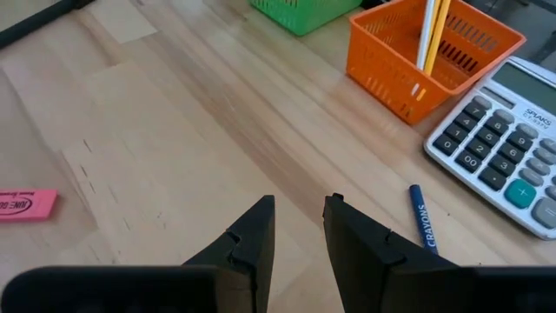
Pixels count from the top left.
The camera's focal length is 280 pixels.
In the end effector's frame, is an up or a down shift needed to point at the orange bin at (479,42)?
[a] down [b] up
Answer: [b] up
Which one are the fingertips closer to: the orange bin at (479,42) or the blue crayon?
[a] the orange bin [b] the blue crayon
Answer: [b] the blue crayon
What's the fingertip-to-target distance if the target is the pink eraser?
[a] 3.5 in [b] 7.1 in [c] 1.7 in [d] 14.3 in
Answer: [b] 7.1 in
